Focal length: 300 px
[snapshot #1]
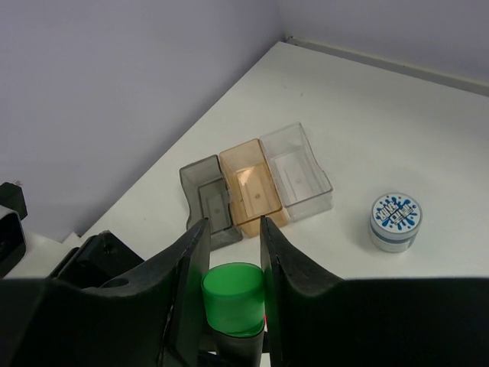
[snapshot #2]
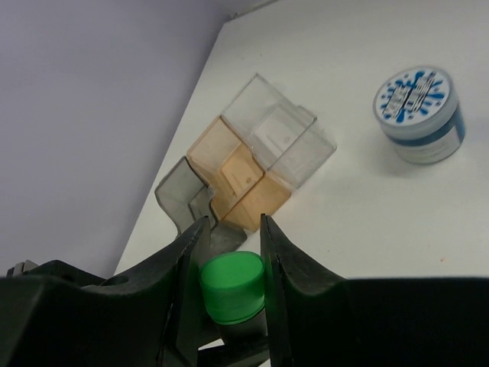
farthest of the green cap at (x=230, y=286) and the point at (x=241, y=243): the point at (x=241, y=243)
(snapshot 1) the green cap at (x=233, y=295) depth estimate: 108 mm
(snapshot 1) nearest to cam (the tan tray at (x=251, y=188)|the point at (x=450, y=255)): the point at (x=450, y=255)
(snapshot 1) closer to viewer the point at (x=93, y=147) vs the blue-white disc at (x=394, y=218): the blue-white disc at (x=394, y=218)
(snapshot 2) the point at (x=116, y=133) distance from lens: 591 mm
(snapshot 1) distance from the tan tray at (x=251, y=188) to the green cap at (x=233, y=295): 472 mm
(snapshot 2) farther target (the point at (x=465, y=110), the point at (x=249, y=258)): the point at (x=465, y=110)
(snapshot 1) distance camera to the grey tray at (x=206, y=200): 596 mm
